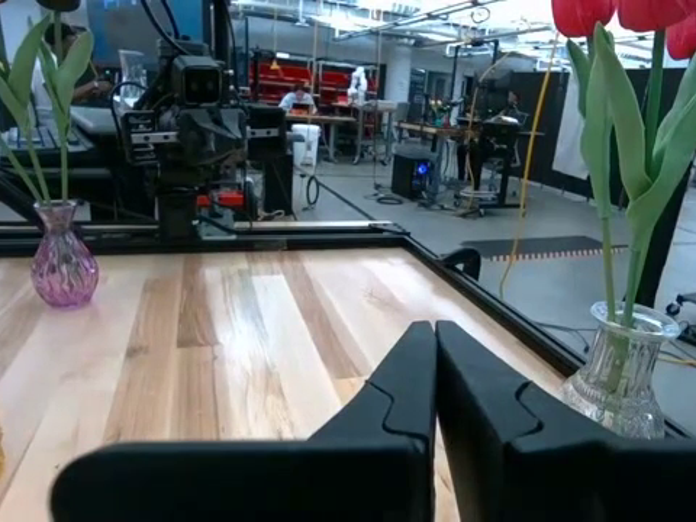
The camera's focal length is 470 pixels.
real distance the surface at 521,284 to the surface at 44,244	10 feet.
distance from camera to the surface at 461,86	17 feet.
distance camera to the surface at 521,284	10 feet.
the surface at 409,199 camera range	18 feet.
